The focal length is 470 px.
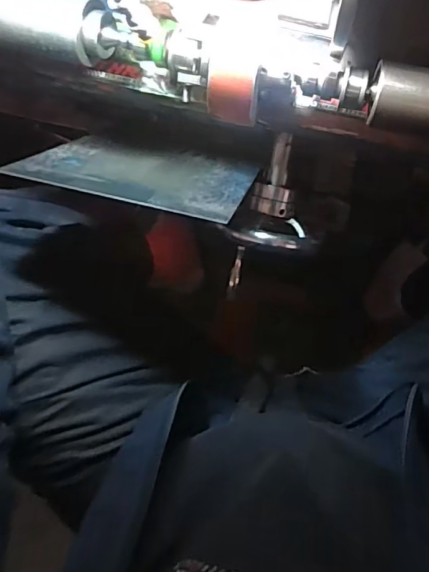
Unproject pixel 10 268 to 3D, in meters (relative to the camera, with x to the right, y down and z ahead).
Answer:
(-0.162, -0.024, 0.429)

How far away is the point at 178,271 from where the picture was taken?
0.83 metres

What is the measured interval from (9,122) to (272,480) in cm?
80.9

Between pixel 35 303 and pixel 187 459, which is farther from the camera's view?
pixel 35 303

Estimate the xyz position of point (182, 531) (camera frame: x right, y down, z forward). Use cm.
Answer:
(-1.3, 13.8, 33.8)

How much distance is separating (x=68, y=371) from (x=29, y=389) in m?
0.03

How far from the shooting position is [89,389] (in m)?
0.48

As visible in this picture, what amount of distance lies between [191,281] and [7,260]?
420 mm

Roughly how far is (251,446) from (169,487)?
2.92 inches

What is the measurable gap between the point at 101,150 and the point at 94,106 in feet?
0.38

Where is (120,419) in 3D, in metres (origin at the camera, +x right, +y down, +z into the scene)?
(-0.078, 0.109, 0.493)

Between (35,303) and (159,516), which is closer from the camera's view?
(159,516)

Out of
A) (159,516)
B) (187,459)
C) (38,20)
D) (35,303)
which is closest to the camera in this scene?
(38,20)

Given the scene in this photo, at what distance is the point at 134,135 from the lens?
553 millimetres

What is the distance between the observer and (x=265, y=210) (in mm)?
470

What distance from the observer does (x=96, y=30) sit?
309 millimetres

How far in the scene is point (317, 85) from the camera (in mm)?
292

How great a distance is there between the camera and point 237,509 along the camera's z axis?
1.150 ft

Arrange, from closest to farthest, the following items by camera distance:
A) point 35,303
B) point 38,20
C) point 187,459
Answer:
point 38,20, point 187,459, point 35,303

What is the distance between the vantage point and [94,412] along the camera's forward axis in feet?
1.60

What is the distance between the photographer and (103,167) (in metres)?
0.39

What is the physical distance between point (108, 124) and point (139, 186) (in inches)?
8.25
